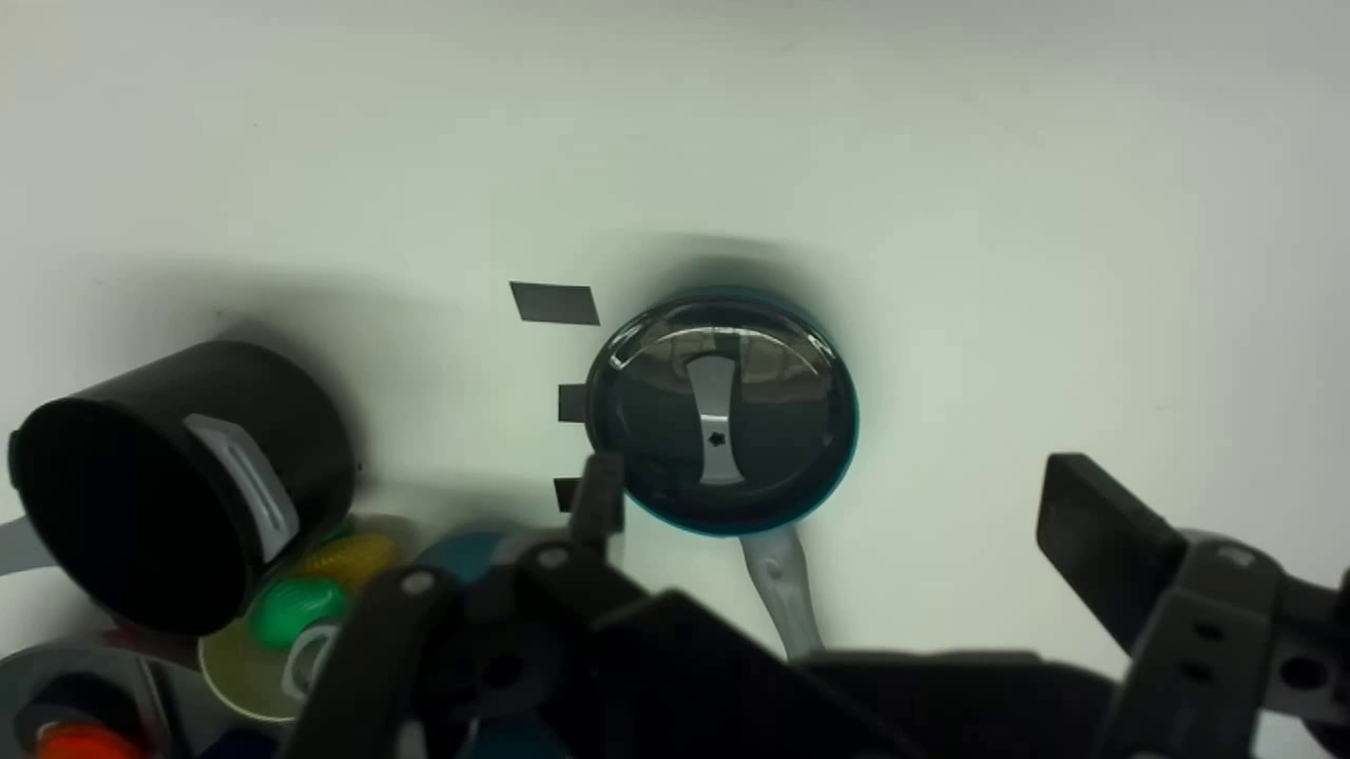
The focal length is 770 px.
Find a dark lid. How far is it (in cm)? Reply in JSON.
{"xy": [675, 442], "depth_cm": 32.3}
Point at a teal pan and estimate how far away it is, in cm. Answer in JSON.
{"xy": [779, 589], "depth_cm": 35.8}
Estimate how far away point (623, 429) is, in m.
0.326
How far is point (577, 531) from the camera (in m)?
0.125
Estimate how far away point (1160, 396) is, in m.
0.329
